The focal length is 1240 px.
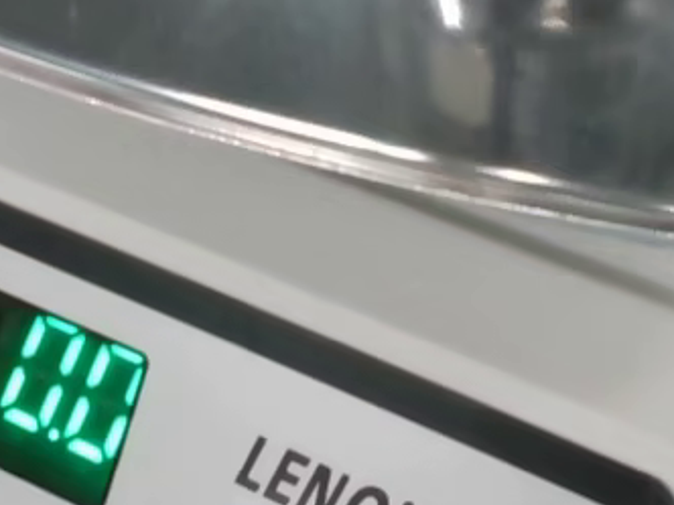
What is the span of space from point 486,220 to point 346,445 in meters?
0.037

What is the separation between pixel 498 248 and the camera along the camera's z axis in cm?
17.3

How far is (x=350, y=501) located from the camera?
174mm

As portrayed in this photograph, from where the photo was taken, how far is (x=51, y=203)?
7.45 inches

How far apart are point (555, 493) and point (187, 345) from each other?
56 mm

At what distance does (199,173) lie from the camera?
0.186m

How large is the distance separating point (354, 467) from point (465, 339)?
24 mm

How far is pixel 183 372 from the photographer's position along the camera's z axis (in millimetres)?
183

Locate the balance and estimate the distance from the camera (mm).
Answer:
(541,362), 167 mm

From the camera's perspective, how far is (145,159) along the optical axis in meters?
0.189

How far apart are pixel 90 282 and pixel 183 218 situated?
17mm

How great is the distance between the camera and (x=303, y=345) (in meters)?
0.175

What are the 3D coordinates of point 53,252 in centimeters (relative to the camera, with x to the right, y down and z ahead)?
(-4.2, 0.0, 18.9)

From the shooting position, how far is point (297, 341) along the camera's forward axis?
6.91 inches

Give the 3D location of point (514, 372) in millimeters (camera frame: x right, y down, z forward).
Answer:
(24, 16, 167)
